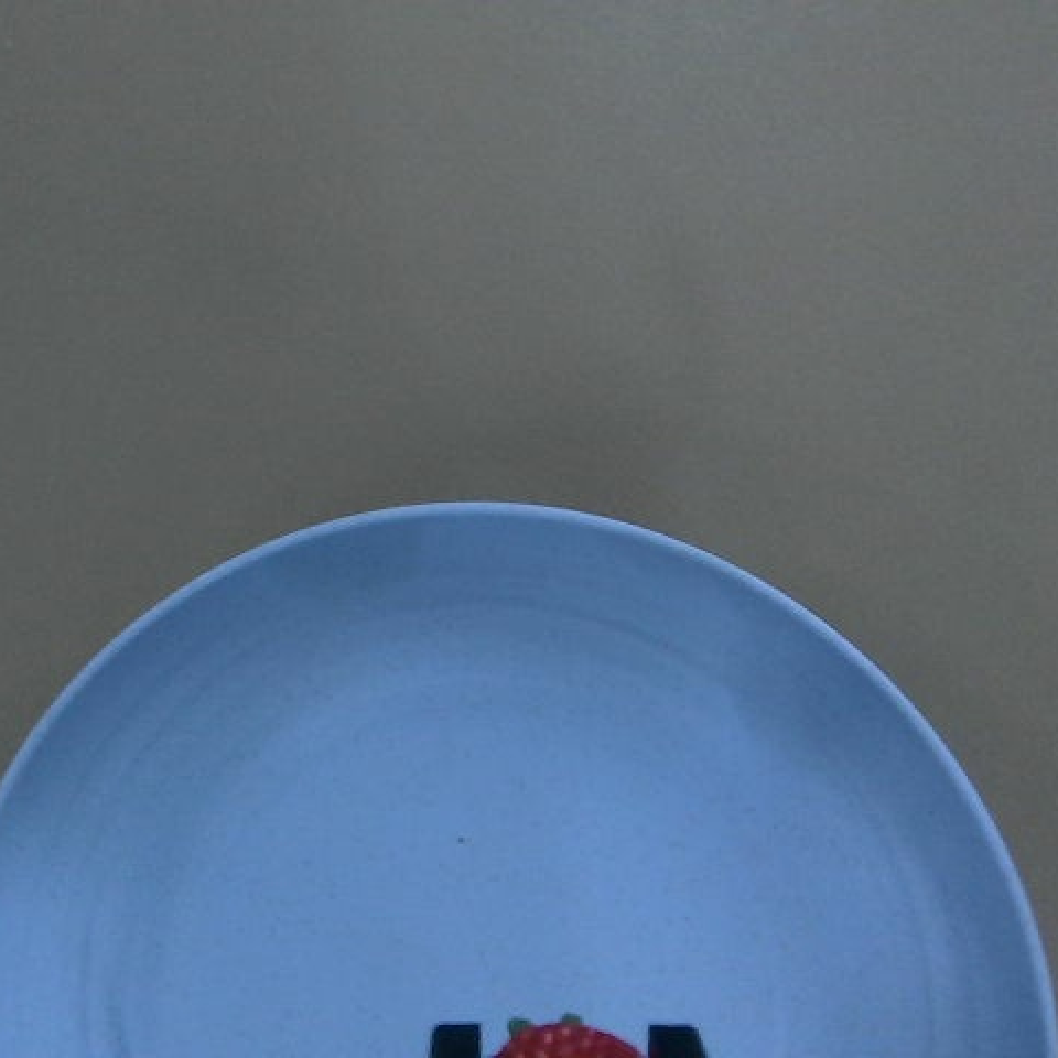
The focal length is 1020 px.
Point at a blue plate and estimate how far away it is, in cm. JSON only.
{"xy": [446, 761], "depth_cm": 23.1}
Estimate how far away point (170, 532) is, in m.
0.240
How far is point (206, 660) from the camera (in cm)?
22.0
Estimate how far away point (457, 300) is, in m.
0.237
